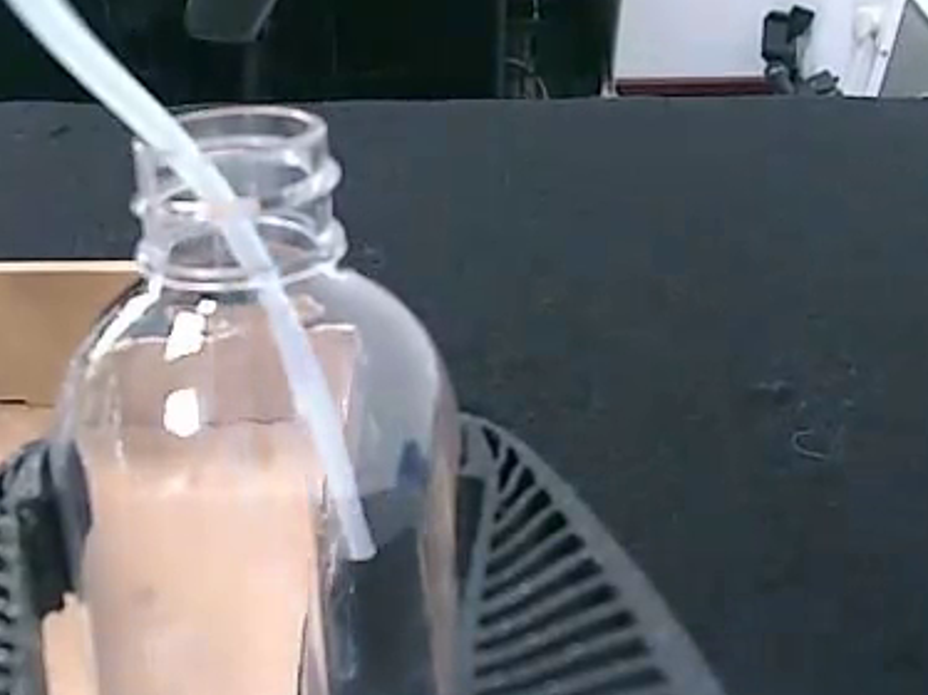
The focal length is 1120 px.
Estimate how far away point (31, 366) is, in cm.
32.6
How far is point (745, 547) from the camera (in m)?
0.274
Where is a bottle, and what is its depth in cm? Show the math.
Location: (274, 671)
Edges: (63, 490), (455, 490)
Size in the image = 455 - 63 = 392 px
True size: about 4.1 cm
Depth = focal length * true size / size in the image = 1120 * 4.1 / 392 = 11.7 cm
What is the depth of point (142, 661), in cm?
11.8
